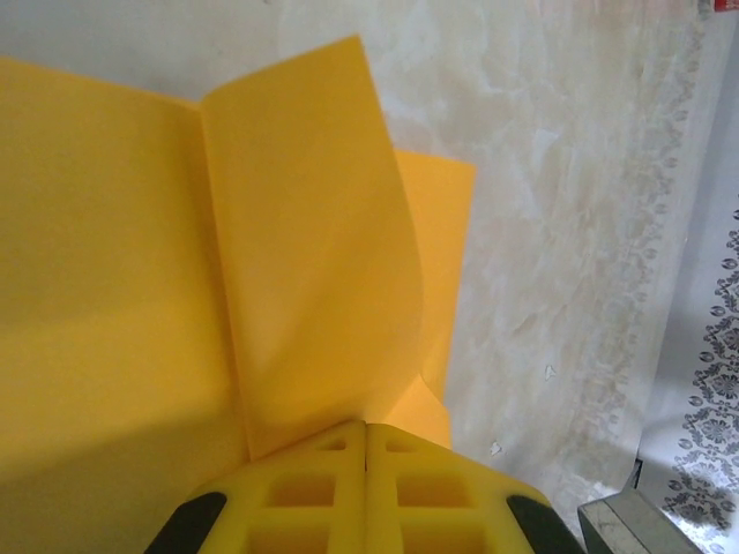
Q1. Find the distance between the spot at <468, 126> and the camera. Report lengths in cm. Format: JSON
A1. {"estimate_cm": 10.9}

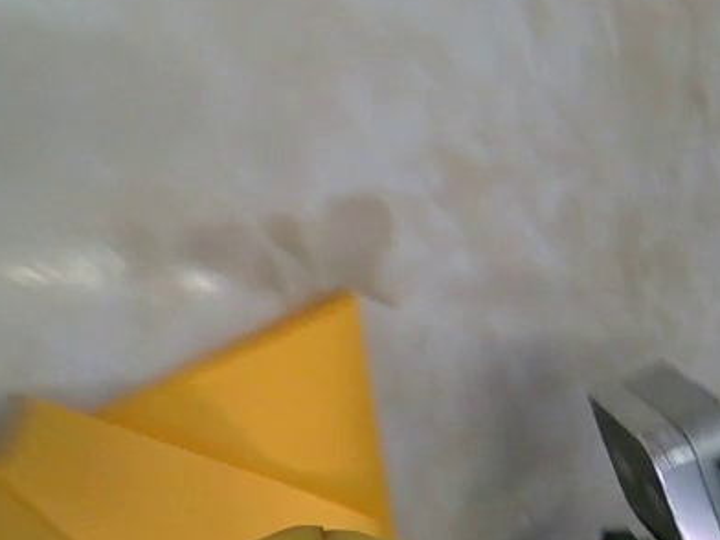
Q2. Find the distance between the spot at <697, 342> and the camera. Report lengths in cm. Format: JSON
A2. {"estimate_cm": 33.9}

